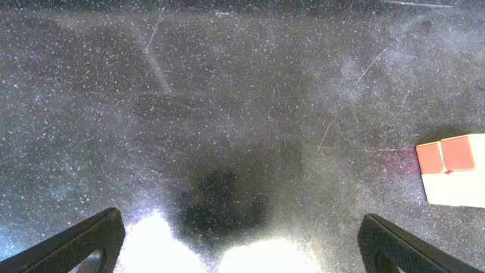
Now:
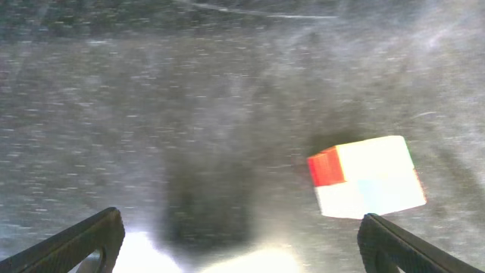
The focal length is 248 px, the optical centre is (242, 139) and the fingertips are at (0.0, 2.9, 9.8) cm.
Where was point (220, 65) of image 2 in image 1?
[333, 46]
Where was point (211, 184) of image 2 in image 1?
[321, 158]
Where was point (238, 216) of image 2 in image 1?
[343, 190]
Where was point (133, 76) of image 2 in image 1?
[253, 49]
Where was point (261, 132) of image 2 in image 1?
[369, 115]
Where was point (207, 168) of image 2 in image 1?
[318, 143]
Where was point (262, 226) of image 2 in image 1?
[365, 203]
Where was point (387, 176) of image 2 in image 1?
out of view
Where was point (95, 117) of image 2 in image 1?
[218, 83]
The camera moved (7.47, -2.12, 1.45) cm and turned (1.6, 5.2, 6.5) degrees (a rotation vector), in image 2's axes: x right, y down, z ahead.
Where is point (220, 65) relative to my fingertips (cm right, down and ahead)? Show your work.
Match in image 1: (333, 46)
Lens distortion: small
Without the rotation = (333, 46) rotated by (-1.6, -5.2, -6.5) degrees = (297, 48)
Shift in x = 297 − 220 = 77 px
Pixels from centre = 297 − 242 = 55 px
Depth = (focal length × move right − pixels from centre × move ahead) ÷ shift = (248 × 7.47 − 55 × 1.45) ÷ 77 = (1852.56 − 79.75) ÷ 77 = 1772.81 ÷ 77 = 23.0 cm
Right of the camera = (x − centre x) × depth ÷ focal length = (220 − 242) × 23.0 ÷ 248 = -2.0 cm
Down from the camera = (y − centre y) × depth ÷ focal length = (65 − 139) × 23.0 ÷ 248 = -6.9 cm
From the fingertips = (right, down, depth) − fingertips = (-2.0, -6.9, 23.0) − (0.0, 2.9, 9.8) = (-2.0, -9.8, 13.2) cm
Between the fingers? no
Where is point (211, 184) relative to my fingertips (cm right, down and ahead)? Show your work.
Match in image 1: (321, 158)
Lens distortion: small
Without the rotation = (321, 158) rotated by (-1.6, -5.2, -6.5) degrees = (299, 157)
Shift in x = 299 − 211 = 88 px
Pixels from centre = 299 − 242 = 57 px
Depth = (focal length × move right − pixels from centre × move ahead) ÷ shift = (248 × 7.47 − 57 × 1.45) ÷ 88 = (1852.56 − 82.65) ÷ 88 = 1769.91 ÷ 88 = 20.1 cm
Right of the camera = (x − centre x) × depth ÷ focal length = (211 − 242) × 20.1 ÷ 248 = -2.5 cm
Down from the camera = (y − centre y) × depth ÷ focal length = (184 − 139) × 20.1 ÷ 248 = 3.6 cm
From the fingertips = (right, down, depth) − fingertips = (-2.5, 3.6, 20.1) − (0.0, 2.9, 9.8) = (-2.5, 0.7, 10.3) cm
Between the fingers? no
